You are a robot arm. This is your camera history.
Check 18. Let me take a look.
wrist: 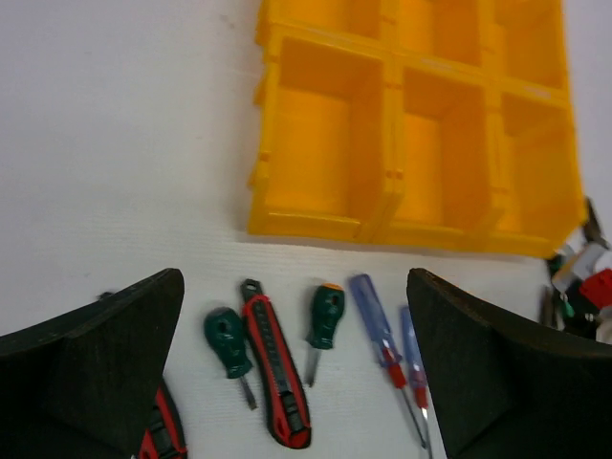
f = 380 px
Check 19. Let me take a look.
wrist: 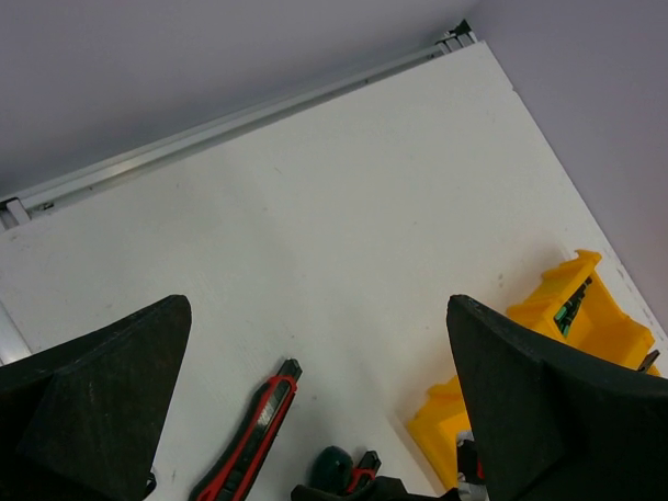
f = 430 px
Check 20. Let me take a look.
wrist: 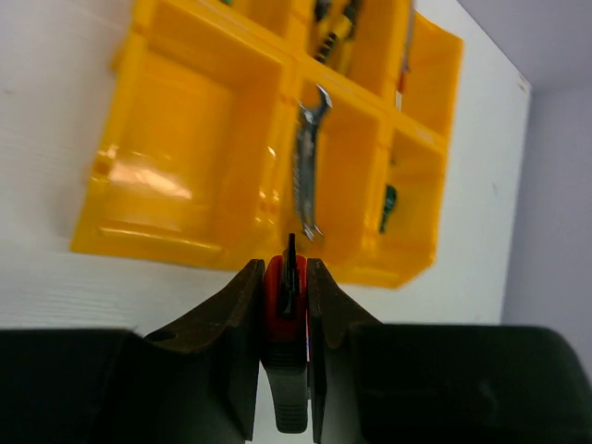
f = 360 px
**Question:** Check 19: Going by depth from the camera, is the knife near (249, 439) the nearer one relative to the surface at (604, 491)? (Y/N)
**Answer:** N

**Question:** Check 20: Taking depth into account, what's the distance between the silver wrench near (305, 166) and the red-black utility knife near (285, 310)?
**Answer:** About 9.1 inches.

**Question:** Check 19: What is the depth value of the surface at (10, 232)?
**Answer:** That's 13.5 inches.

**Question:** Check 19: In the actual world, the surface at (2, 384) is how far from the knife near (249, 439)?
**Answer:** About 12.5 inches apart.

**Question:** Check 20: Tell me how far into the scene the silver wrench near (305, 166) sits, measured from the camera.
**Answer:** It's roughly 13.3 inches from the lens.

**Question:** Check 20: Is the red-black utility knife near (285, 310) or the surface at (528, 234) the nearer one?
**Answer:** The nearer one is the red-black utility knife near (285, 310).

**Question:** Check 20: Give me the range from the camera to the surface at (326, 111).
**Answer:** 12.3 inches or so.

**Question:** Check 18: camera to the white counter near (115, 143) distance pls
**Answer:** The camera is 13.2 inches from the white counter near (115, 143).

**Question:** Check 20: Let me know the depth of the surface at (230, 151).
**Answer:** 12.7 inches.

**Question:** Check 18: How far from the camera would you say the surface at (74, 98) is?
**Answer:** 13.0 inches from the camera.

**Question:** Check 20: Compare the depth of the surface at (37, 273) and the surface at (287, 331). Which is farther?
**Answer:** The surface at (37, 273) lies farther out.

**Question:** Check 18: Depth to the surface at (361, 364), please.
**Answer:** Close to 14.7 inches.

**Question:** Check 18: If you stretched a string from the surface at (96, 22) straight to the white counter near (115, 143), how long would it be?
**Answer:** Best guess: 4.7 inches.

